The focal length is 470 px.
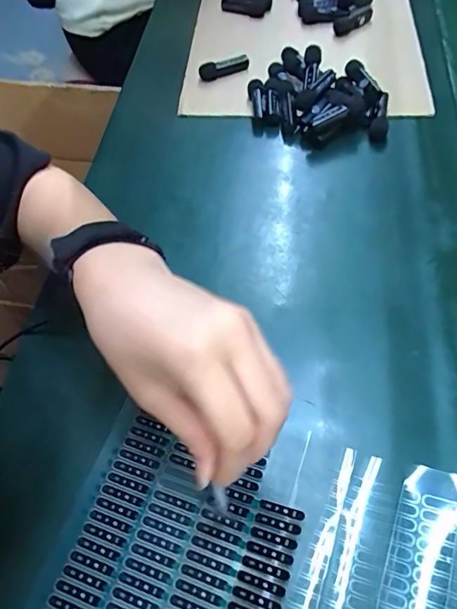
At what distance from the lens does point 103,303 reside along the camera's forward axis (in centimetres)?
21.7

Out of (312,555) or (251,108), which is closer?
(312,555)

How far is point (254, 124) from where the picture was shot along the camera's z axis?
556 millimetres

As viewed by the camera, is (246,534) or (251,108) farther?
(251,108)

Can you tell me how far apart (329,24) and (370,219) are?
0.352 m

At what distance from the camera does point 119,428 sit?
362 millimetres

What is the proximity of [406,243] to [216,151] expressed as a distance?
0.231 metres

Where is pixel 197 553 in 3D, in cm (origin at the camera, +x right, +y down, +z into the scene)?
(-2.1, 16.5, 31.2)

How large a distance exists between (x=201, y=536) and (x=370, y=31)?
0.695 metres

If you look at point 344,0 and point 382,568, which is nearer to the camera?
point 382,568

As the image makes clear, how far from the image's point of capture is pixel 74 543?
32.0 cm

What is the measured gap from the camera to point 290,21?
68.3 centimetres

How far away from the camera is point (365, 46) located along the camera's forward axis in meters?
0.650

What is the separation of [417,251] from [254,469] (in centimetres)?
24.9

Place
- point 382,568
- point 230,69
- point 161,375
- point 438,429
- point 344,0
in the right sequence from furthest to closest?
point 344,0 → point 230,69 → point 438,429 → point 382,568 → point 161,375

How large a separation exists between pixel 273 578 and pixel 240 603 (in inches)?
0.99

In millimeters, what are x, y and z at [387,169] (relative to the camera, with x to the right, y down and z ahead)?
(173, -147, 514)

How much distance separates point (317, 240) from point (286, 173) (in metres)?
0.103

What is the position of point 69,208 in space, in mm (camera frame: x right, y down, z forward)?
(-112, -68, 332)

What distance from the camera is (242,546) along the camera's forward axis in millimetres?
310

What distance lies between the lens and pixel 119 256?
0.241 metres

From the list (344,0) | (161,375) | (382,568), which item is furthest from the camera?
(344,0)

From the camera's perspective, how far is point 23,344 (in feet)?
1.302
